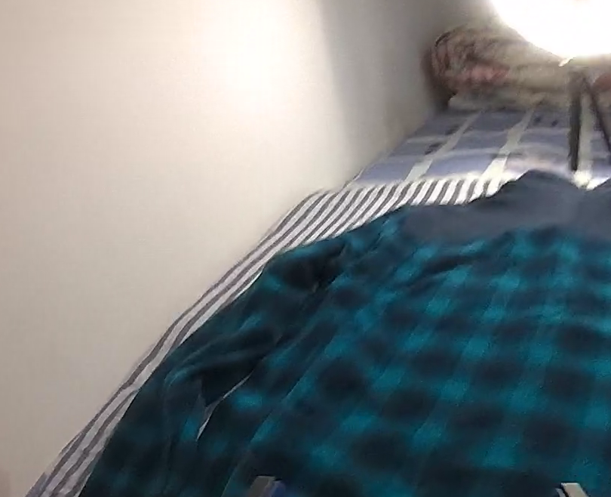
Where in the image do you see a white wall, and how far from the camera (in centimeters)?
(68,137), 54.7 centimeters

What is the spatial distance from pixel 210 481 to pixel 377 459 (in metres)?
0.131

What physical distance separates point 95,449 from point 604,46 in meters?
0.998

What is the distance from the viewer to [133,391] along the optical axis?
514 millimetres

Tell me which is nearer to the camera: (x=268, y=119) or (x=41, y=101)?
(x=41, y=101)

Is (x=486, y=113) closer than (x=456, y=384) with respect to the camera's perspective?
No

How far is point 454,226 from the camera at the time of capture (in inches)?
22.68

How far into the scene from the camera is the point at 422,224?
59.5 centimetres

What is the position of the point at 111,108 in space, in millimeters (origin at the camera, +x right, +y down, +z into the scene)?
(-274, -204, 592)

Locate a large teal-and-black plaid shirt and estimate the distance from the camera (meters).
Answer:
[558, 381], 0.298 meters

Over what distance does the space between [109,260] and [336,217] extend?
35.9 cm

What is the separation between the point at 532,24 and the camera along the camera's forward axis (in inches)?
28.78

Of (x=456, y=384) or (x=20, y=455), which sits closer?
(x=456, y=384)

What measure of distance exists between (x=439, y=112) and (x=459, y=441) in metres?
1.214

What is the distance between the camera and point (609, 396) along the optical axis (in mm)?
266

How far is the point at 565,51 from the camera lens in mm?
719

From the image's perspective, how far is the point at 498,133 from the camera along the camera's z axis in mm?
992

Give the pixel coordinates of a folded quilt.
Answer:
(483, 62)

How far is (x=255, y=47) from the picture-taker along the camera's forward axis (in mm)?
792

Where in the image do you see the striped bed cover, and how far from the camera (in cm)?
(287, 236), 75.6 cm

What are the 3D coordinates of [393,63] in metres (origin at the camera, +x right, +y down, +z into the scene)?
(0.205, -0.497, 1.156)
